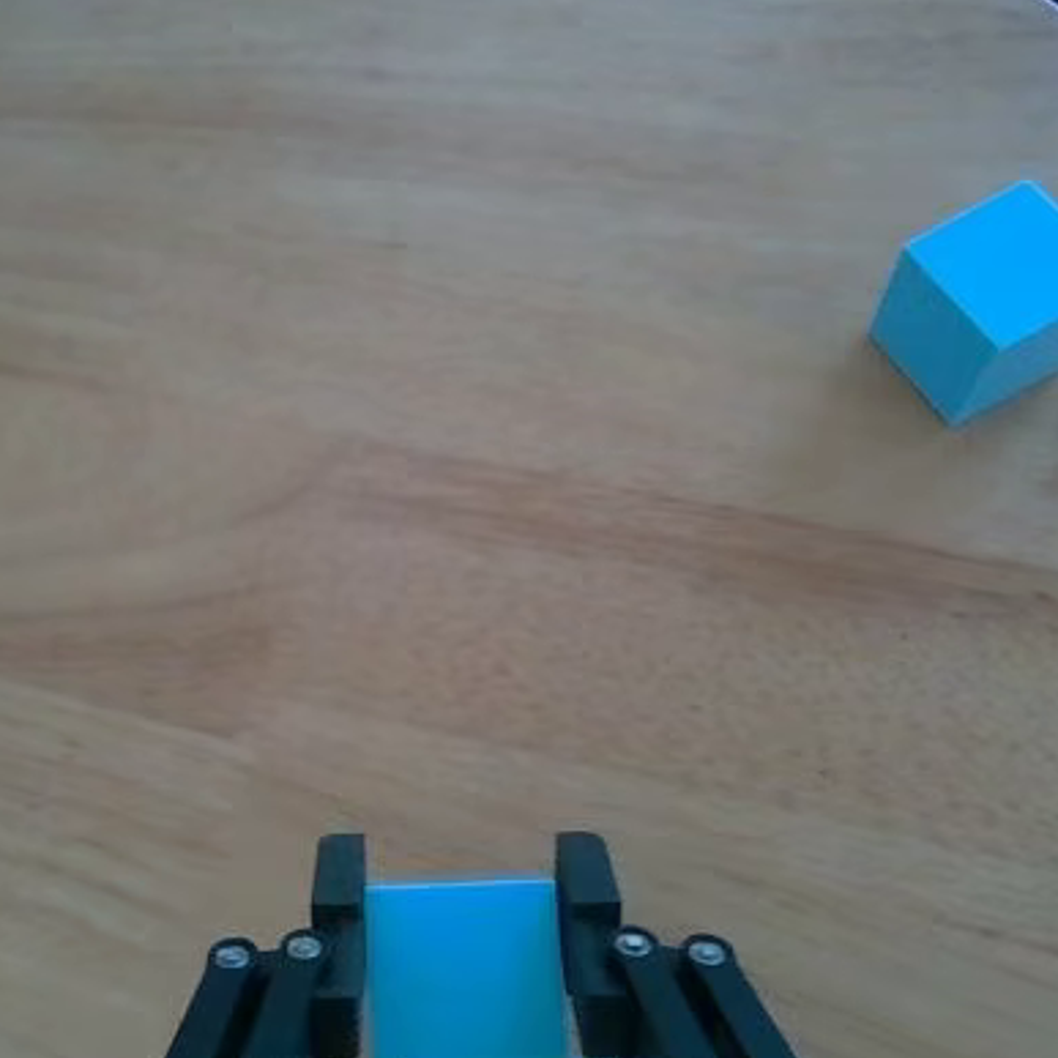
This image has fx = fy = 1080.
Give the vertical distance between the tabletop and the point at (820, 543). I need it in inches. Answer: 0.0 in.
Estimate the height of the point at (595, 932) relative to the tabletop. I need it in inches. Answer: 2.1 in.
